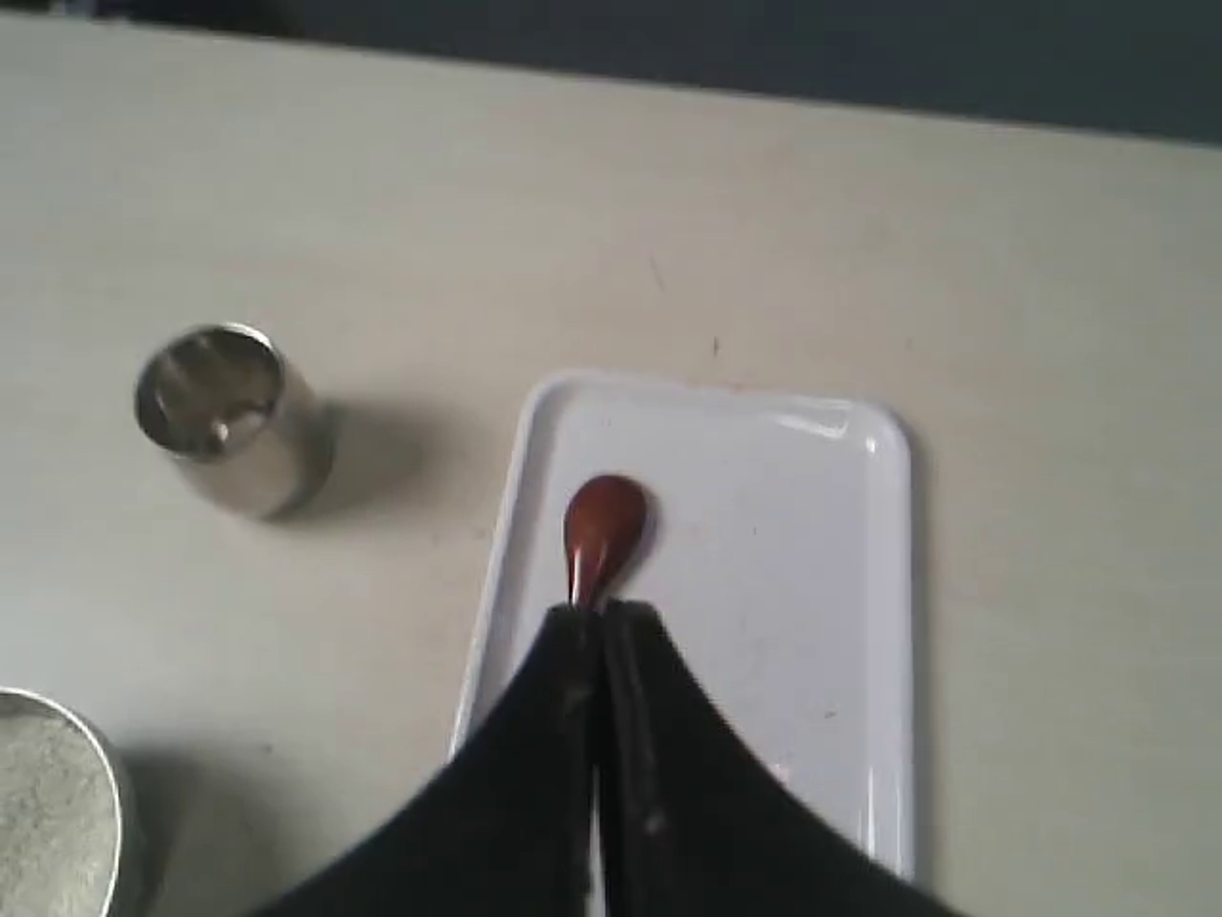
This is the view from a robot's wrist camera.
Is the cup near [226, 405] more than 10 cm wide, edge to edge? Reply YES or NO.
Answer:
NO
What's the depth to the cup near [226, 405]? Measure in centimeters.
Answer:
46.8 cm
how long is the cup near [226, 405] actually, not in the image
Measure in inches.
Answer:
3.8 in
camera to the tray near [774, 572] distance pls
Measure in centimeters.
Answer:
44.9 cm
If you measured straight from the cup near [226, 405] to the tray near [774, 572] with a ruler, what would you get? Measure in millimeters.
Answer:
280 mm
